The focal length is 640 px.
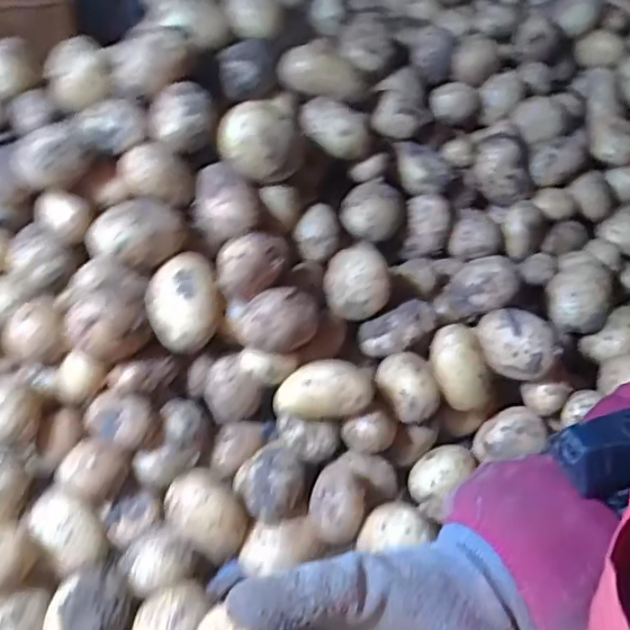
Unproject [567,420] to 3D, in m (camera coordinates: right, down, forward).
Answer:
(0.191, 0.080, 0.482)

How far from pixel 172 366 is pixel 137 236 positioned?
96mm

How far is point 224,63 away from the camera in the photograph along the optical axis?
0.539m

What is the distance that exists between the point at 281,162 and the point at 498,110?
0.956 ft

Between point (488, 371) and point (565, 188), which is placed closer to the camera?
point (488, 371)

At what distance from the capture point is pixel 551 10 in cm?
72.9

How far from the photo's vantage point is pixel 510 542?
31.1cm

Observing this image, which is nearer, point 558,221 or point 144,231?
point 144,231

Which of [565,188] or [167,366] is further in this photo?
[565,188]

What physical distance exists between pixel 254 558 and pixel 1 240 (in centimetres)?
30.7

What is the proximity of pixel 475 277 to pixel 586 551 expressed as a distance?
23.7 centimetres

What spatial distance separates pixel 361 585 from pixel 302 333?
0.205m

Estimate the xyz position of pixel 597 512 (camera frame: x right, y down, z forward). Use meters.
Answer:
(0.137, 0.096, 0.309)

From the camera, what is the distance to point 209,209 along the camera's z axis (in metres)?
0.471

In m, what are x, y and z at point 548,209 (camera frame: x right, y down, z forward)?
(0.233, -0.105, 0.636)

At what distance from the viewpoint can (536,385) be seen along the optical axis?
481 mm

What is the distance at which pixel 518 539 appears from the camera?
31.0 centimetres

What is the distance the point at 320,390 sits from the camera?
0.440 meters

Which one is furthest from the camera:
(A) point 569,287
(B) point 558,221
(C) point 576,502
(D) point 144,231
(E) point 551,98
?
(E) point 551,98

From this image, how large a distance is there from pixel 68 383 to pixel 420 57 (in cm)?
46.3

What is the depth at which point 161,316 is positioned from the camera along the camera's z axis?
1.482 ft

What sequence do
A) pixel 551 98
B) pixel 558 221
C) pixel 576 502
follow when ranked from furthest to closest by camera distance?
1. pixel 551 98
2. pixel 558 221
3. pixel 576 502

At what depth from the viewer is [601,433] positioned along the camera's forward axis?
0.311 meters
